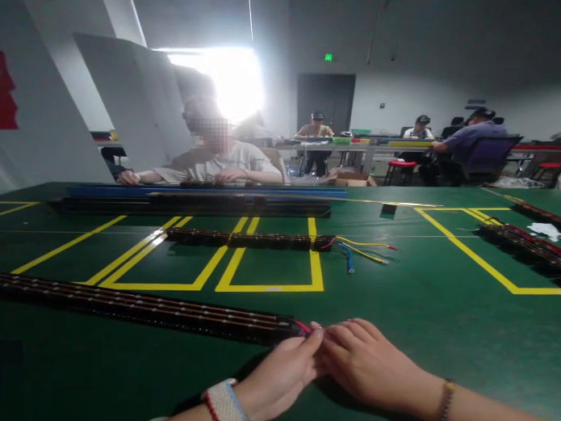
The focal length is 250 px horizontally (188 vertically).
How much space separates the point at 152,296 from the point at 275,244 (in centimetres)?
29.8

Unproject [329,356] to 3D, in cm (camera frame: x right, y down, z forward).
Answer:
(5.8, 22.9, 26.3)

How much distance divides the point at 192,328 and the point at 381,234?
1.773 feet

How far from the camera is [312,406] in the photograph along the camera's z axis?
9.58 inches

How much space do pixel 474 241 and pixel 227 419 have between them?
28.68 inches

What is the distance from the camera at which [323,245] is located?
1.925 feet

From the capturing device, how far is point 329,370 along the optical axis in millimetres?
255

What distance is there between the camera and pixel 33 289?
1.436ft

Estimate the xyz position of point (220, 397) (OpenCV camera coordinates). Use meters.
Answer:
(-0.057, 0.230, 0.208)

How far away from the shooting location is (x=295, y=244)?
60.9 centimetres

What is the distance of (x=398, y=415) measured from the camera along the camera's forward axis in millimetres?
205

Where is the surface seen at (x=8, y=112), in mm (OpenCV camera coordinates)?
(-1254, -581, 1422)

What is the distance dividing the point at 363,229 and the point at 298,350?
51.9cm

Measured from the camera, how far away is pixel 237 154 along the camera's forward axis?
4.295 ft

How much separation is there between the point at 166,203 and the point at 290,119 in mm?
5185

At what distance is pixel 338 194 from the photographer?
0.956 meters

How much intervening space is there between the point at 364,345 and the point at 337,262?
0.919 feet

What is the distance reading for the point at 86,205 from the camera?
0.818 metres
